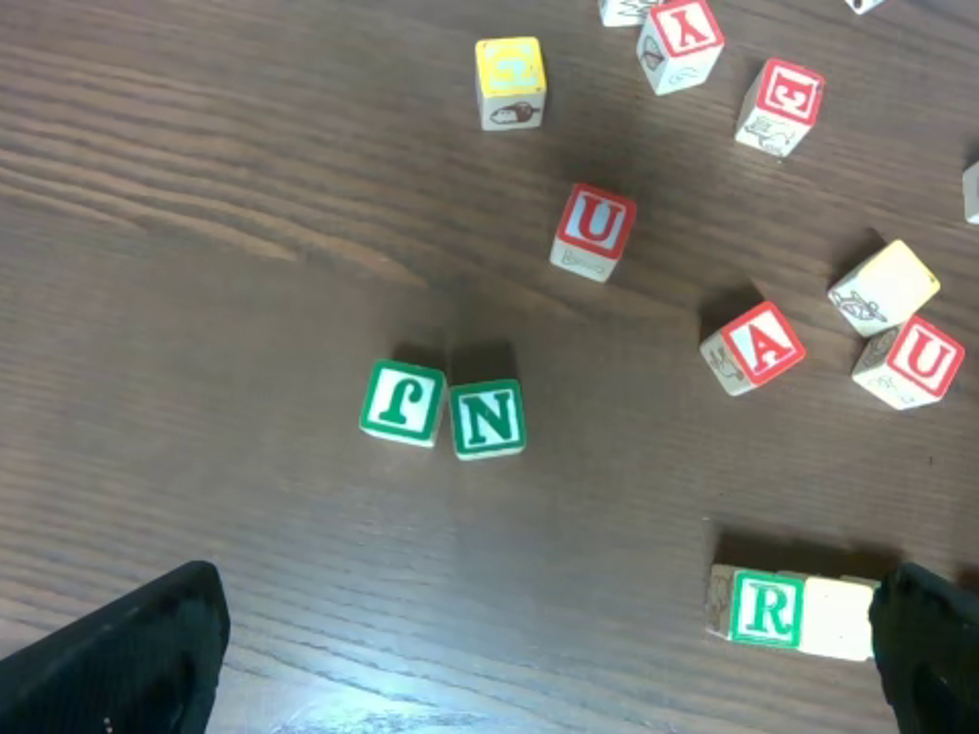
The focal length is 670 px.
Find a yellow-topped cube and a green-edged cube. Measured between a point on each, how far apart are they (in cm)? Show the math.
Yellow-topped cube: at (508, 72), depth ≈ 30.6 cm
Green-edged cube: at (757, 600), depth ≈ 26.9 cm
Difference in the image plane ≈ 25.4 cm
Depth difference = 30.6 - 26.9 = 3.7 cm
Straight-line distance = √(difference in the image plane² + depth difference²) = √(25.4² + 3.7²) = 25.7 cm
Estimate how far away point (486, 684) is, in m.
0.282
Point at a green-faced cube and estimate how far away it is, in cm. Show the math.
Pixel: (404, 390)
Edges: (395, 441), (411, 365)
Span in the image = √((411 - 395)² + (441 - 365)²) = 78 px
Actual span ≈ 3.2 cm
Depth = focal length · actual span / span in the image = 670 · 3.2 / 78 = 27.5 cm
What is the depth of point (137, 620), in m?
0.079
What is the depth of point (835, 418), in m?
0.319
